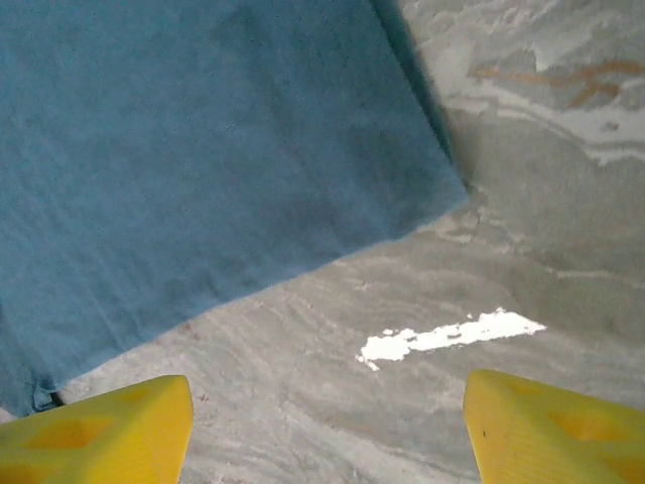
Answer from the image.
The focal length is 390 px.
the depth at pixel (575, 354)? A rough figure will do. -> 10 cm
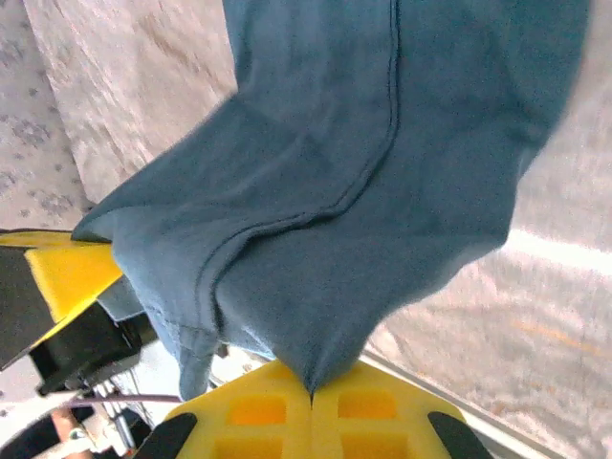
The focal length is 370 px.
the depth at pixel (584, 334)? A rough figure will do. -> 16 cm
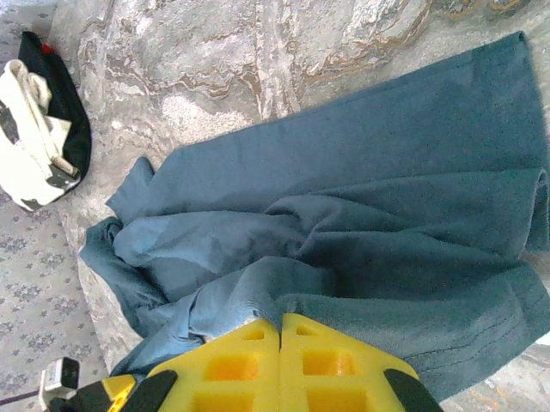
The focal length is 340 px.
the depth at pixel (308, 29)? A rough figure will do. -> 25 cm
